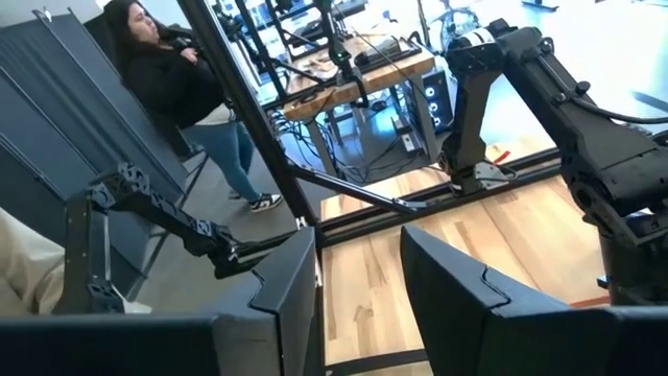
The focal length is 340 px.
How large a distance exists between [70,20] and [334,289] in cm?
332.3

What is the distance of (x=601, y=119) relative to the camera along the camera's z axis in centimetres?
33.0

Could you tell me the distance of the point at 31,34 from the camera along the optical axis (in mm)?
2351

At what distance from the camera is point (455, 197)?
764 mm

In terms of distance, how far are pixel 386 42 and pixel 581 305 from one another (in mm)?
1596

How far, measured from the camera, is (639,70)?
234.2cm

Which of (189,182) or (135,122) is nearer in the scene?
(135,122)

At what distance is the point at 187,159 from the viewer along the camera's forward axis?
3853 mm

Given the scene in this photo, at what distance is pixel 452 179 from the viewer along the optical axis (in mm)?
757

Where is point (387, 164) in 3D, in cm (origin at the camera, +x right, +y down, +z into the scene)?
(34.7, -13.1, 213.2)

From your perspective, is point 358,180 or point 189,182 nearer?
point 358,180

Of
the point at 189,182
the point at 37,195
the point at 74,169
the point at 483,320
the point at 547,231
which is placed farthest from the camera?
the point at 189,182

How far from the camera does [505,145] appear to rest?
2.811ft

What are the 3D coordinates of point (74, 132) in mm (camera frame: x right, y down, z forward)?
(-1872, -386, 2438)

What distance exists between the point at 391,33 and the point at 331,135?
1.132 m

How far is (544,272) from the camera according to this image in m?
0.566

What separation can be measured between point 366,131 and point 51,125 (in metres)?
2.228
